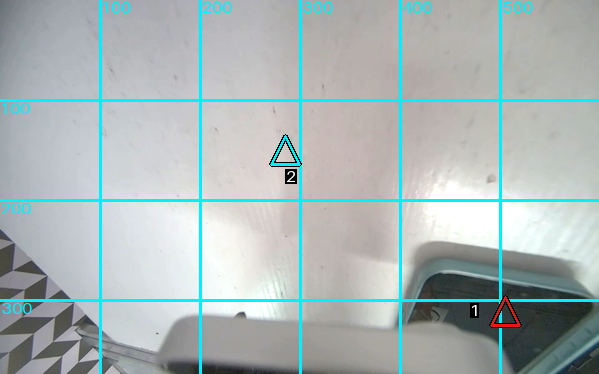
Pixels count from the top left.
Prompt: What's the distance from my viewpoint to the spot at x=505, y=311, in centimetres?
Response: 10.7cm

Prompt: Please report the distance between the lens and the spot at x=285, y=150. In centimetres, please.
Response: 9.4cm

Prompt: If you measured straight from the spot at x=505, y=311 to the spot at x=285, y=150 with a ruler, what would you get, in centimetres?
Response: 13.3cm

